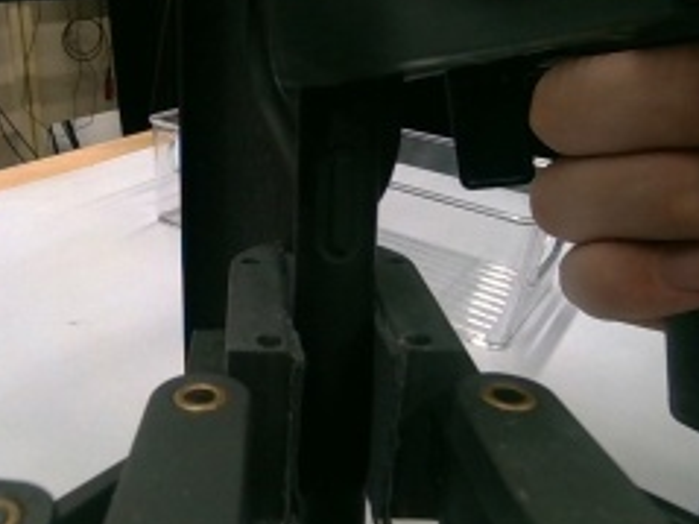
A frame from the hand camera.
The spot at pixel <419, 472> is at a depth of 3.2 inches.
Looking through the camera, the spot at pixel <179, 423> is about 2.6 inches away.
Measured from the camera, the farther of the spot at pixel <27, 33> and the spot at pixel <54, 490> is the spot at pixel <27, 33>.
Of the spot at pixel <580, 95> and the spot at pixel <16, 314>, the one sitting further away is the spot at pixel <16, 314>.
